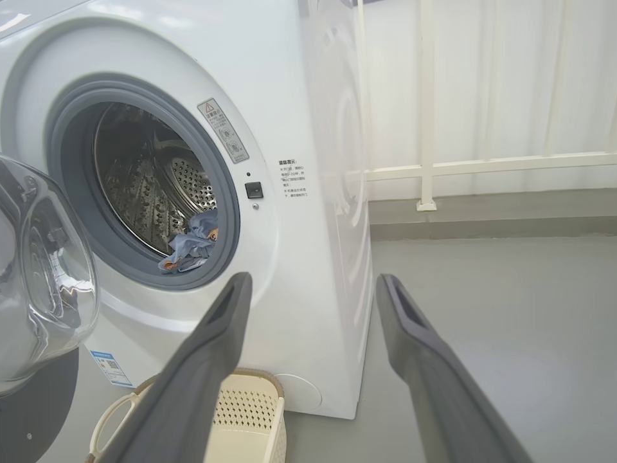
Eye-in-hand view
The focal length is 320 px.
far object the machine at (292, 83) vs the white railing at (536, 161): The white railing.
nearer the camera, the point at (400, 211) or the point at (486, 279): The point at (486, 279).
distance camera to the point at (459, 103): 115.4 centimetres.
